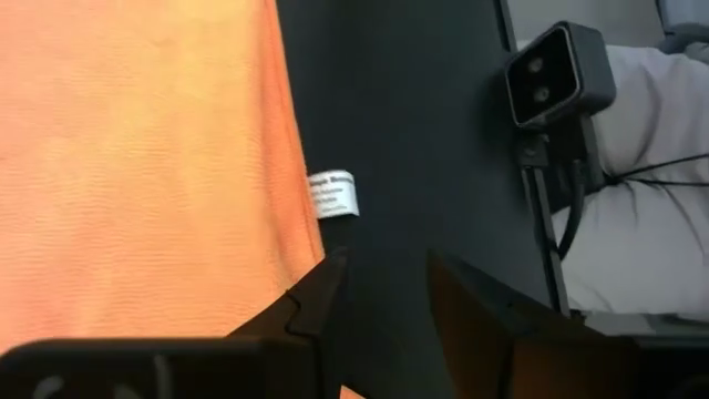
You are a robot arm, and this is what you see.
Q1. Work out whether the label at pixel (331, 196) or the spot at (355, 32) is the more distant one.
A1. The spot at (355, 32).

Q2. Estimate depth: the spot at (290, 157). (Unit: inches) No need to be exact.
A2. Roughly 7 in.

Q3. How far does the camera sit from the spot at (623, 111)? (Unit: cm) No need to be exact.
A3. Roughly 52 cm.

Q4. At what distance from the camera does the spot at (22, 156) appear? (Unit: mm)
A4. Roughly 149 mm.

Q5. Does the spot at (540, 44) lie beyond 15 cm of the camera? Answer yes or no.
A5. Yes.

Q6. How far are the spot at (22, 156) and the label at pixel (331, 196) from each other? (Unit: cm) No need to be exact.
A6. Roughly 13 cm.

